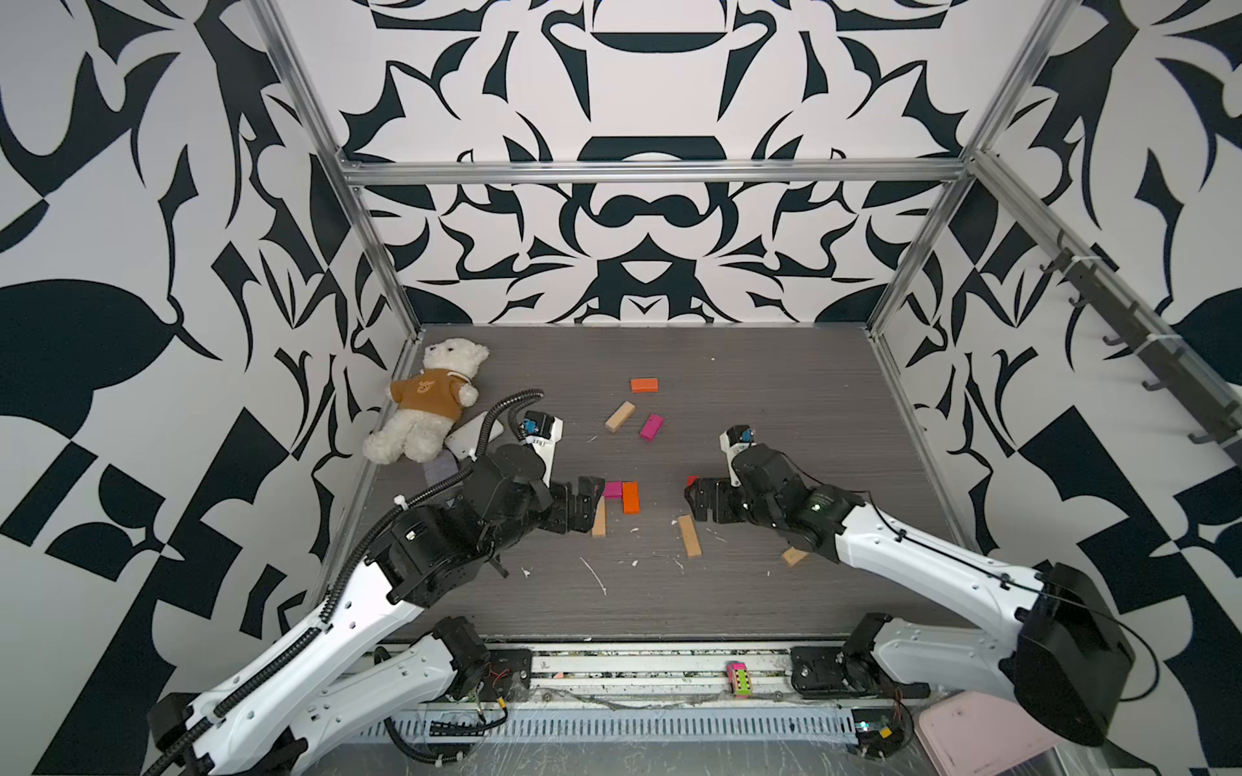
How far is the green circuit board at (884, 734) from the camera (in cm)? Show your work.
Edges: (856, 734), (911, 734)
Real size ≈ 7.7 cm
Size in pixels = 911 - 856 = 55 px
Focal length ≈ 490 px
Depth = focal length · real size / size in pixels = 490 · 7.7 / 55 = 68.6 cm
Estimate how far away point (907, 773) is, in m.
0.69
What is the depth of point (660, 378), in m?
1.11
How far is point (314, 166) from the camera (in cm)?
89.1
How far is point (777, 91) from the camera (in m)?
0.86
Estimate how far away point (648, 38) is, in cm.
78.8
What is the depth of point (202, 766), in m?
0.38
